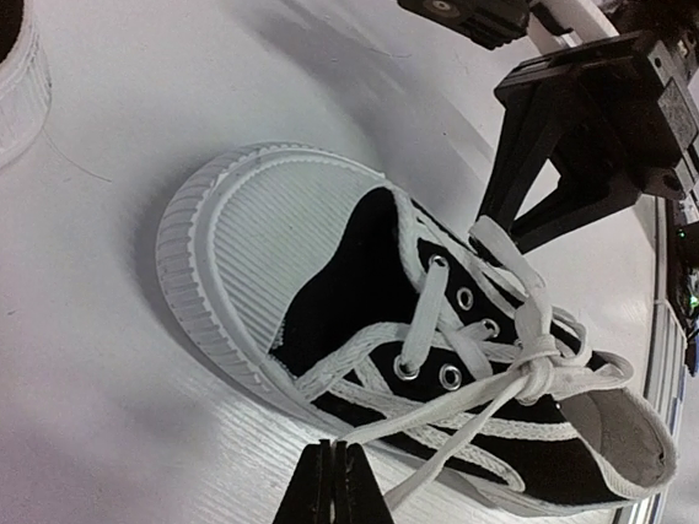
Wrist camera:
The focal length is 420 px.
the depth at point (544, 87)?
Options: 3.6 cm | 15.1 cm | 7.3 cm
15.1 cm
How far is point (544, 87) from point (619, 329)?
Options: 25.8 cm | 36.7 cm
25.8 cm
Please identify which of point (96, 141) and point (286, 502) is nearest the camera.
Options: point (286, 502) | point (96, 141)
point (286, 502)
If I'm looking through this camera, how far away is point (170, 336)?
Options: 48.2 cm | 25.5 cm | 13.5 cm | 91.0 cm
13.5 cm
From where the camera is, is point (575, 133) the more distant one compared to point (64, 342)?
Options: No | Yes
Yes
